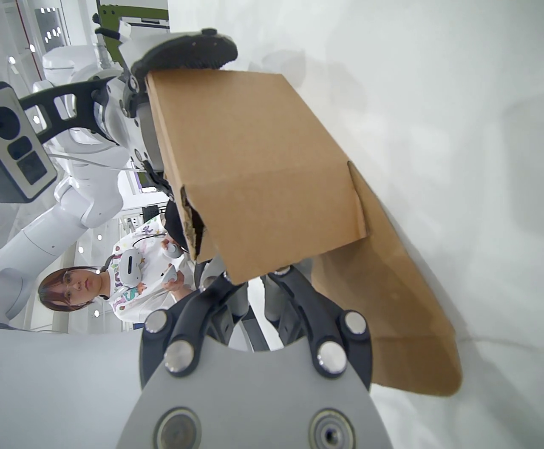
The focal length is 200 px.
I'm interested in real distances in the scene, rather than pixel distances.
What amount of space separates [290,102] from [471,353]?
0.455 ft

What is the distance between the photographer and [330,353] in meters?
0.06

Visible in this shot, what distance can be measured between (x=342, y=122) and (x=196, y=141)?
0.227 feet

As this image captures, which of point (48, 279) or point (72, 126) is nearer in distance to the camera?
point (72, 126)

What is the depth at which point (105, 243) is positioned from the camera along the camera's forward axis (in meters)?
4.50

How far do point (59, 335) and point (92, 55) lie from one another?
0.47 metres

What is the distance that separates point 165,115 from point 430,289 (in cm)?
13.2

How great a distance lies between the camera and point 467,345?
0.07 m

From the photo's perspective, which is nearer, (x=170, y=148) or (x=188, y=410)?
(x=188, y=410)

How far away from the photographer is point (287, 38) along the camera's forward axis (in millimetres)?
117

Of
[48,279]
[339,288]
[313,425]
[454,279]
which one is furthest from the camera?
[48,279]

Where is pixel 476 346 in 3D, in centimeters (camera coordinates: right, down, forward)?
(7.5, 4.8, 6.4)

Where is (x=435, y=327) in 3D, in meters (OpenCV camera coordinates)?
(0.068, 0.046, 0.076)

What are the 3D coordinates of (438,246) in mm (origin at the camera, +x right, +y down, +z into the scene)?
(63, 12, 71)

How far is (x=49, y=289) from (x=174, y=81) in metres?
1.05

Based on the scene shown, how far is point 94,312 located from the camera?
3.73 metres

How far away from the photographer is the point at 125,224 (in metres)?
5.03

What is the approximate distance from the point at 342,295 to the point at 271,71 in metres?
0.16

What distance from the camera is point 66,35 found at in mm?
3805

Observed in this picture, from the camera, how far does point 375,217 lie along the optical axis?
0.09 meters

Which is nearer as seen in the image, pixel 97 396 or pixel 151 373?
pixel 151 373

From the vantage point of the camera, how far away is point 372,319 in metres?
0.10

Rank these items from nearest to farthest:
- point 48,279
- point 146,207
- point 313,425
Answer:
point 313,425 < point 48,279 < point 146,207
